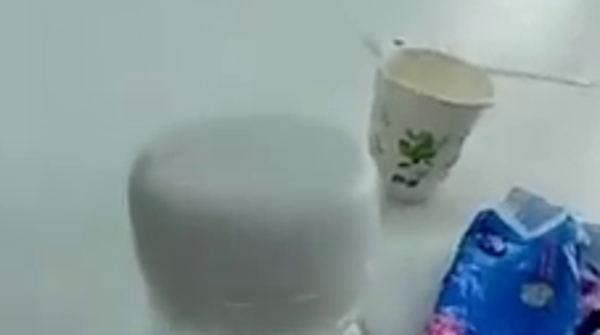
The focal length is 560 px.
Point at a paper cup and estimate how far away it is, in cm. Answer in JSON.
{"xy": [418, 101], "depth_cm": 28.8}
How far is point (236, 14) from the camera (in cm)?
51.7
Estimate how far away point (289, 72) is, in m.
0.443
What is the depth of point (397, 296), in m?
0.289
